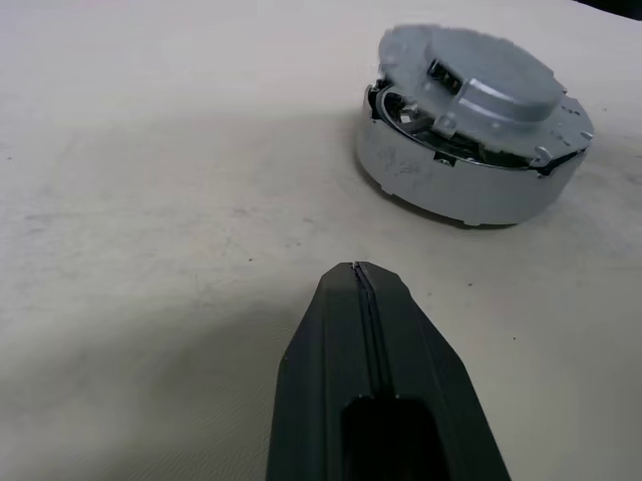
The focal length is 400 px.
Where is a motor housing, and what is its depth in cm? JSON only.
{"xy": [456, 180], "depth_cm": 13.7}
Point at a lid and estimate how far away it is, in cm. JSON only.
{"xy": [479, 79], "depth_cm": 13.2}
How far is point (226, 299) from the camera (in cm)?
11.3
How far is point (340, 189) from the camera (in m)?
0.16
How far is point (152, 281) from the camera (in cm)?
11.4
